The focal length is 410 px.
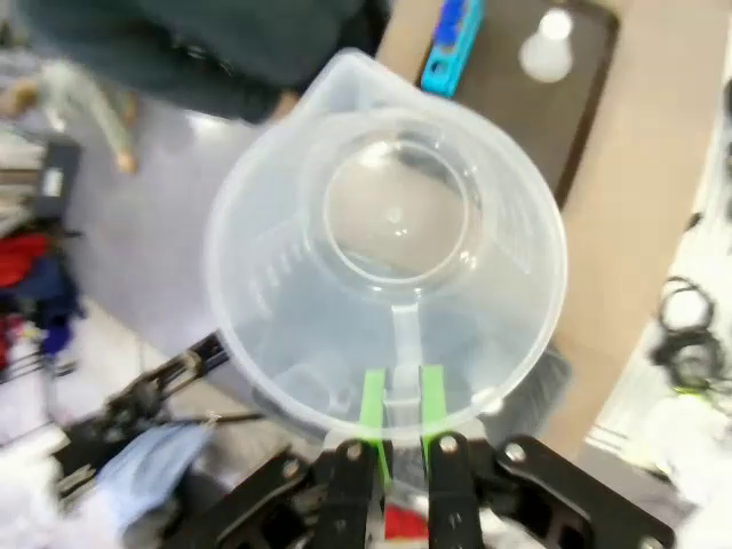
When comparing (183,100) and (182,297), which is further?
(182,297)

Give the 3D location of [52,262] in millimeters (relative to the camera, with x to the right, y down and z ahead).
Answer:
(-2010, -117, 2090)

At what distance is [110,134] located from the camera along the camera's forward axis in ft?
5.85

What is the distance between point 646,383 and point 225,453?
6.972 ft

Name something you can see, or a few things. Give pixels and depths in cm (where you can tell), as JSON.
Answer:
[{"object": "beaker", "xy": [389, 229]}, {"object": "tray", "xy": [578, 113], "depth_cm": 56.4}]

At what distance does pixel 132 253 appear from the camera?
2090 mm

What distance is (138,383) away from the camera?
109.5 cm

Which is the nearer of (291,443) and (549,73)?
(549,73)

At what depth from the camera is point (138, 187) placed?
2.00 meters

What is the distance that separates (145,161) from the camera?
1.96 metres

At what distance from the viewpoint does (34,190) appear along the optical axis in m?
1.94

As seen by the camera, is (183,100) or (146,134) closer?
(183,100)

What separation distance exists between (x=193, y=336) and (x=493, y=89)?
1915 millimetres

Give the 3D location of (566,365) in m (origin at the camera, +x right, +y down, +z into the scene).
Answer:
(0.272, 0.117, 0.523)

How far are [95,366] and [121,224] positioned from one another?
106.7 cm

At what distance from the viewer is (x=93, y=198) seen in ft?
7.01

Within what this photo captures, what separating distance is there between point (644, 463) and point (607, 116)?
2.385ft

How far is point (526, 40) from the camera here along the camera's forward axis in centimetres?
56.5
